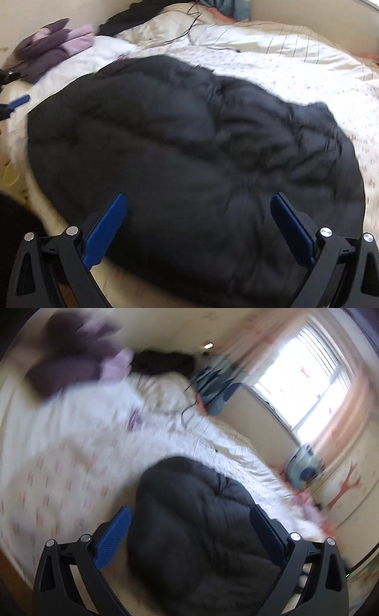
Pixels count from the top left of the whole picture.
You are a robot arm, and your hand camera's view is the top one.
What's the distance to the bed at pixel column 327, row 71 from the camera position in cm? A rough figure will do. Don't use digits.
Forty-seven centimetres

Nearer to camera: the surface at column 176, row 53, or the surface at column 165, row 76?
The surface at column 165, row 76

Checking: how far is the black garment at pixel column 152, row 5 from my camera right now in cm? A rough figure will do. Don't use digits.
Seventy-two centimetres

Which of the surface at column 255, row 169 or the surface at column 272, row 228 is the shorter distance from the camera?
The surface at column 272, row 228

